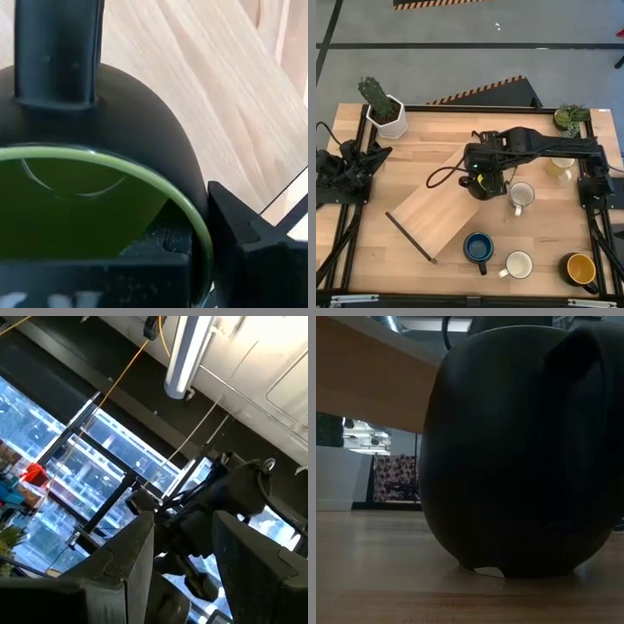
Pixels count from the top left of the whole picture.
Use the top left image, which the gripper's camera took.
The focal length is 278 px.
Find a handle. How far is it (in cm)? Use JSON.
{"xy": [58, 51], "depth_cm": 6.9}
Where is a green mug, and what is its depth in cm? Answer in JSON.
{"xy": [62, 197], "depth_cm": 13.9}
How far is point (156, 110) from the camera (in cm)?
9.5
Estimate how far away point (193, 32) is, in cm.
20.1
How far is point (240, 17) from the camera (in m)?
0.21
